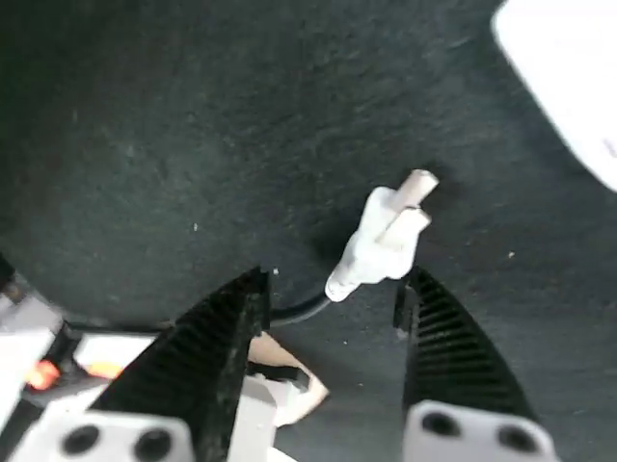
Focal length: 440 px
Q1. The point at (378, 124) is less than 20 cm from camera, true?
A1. Yes.

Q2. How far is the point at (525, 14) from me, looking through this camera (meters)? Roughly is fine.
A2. About 0.08 m.

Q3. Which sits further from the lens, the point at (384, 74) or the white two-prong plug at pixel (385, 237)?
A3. The white two-prong plug at pixel (385, 237).

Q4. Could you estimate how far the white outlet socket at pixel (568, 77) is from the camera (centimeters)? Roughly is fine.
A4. About 9 cm.

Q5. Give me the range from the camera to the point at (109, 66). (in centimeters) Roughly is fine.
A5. About 10 cm.

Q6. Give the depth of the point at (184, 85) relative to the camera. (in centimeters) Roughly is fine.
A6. About 10 cm.

